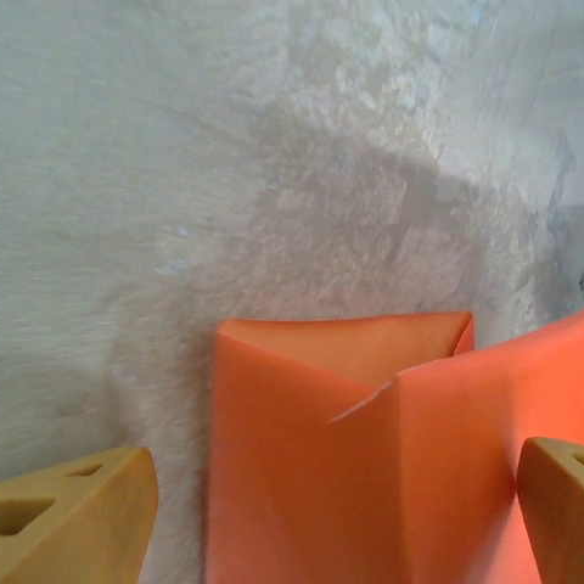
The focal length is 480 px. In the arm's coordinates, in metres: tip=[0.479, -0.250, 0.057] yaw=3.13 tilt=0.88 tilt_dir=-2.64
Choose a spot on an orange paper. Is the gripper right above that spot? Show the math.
Orange paper: pixel (370, 437)
Spot straight below the gripper: (332, 461)
Error right in the picture ≈ -0.005 m, after correcting for the viewing angle (in raw pixels, the point is right of the landing spot)
Error up in the picture ≈ 0.011 m
Picture right, in the arm's axes = (cos(yaw), sin(yaw)) = (cos(3.13), sin(3.13)) = (-1.000, 0.012)
Picture up, in the arm's axes = (-sin(yaw), cos(yaw)) = (-0.012, -1.000)
Move = error right · picture right + error up · picture up = -0.005 · (-1.000, 0.012) + 0.011 · (-0.012, -1.000) = (0.005, -0.011) m
New position = tip + move = (0.479, -0.250) + (0.005, -0.011) = (0.484, -0.261) m
Length of the move = √(0.005² + (-0.011)²) = 0.012 m
Lined up (within 0.02 m)? 0.012 < 0.02, so yes
